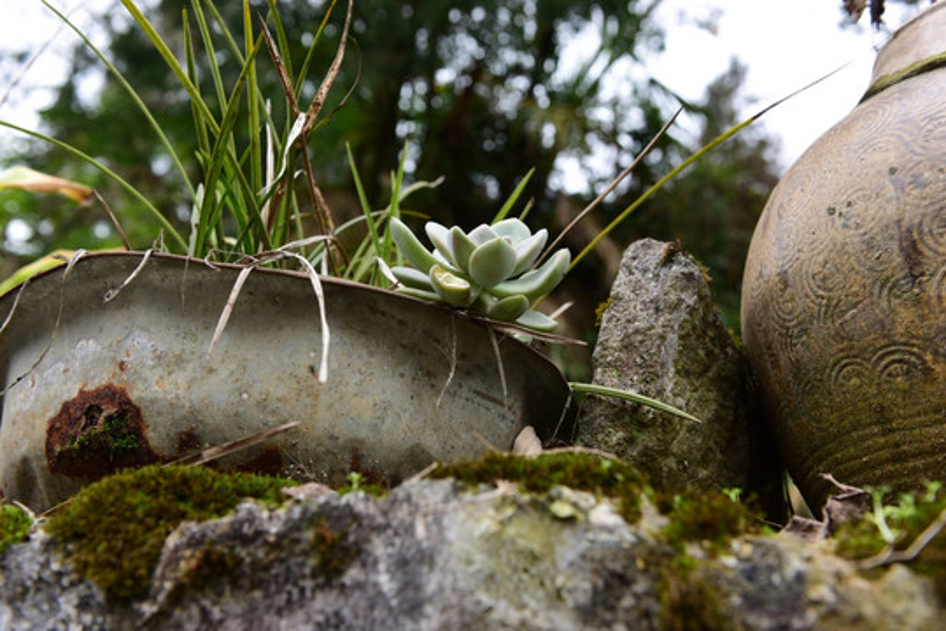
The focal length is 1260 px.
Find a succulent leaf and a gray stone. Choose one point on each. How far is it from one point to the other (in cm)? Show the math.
Succulent leaf: at (536, 279), depth ≈ 71.4 cm
Gray stone: at (680, 375), depth ≈ 76.9 cm
Gap across the image ≈ 10.7 cm
Depth gap = 76.9 - 71.4 = 5.5 cm
Total distance = √(gap across the image² + depth gap²) = √(10.7² + 5.5²) = 12.0 cm
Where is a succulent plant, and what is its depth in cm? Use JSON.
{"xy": [480, 269], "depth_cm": 69.2}
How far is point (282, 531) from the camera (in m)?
0.576
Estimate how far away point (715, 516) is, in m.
0.553
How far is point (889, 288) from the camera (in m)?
0.691
